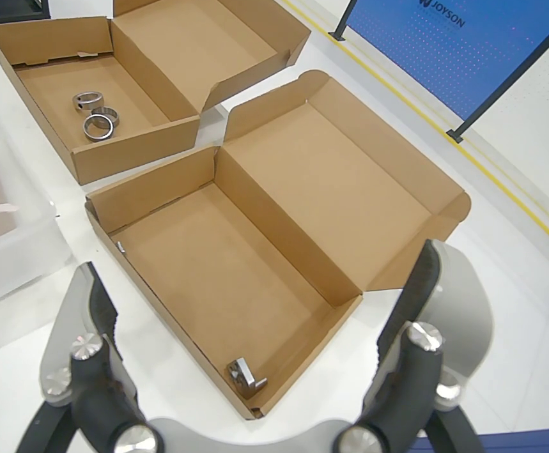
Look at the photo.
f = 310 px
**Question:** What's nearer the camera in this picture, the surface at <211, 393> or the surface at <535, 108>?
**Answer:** The surface at <211, 393>.

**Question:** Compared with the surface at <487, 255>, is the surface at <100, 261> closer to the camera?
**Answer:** Yes.

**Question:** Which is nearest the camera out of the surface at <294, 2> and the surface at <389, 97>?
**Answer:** The surface at <389, 97>.

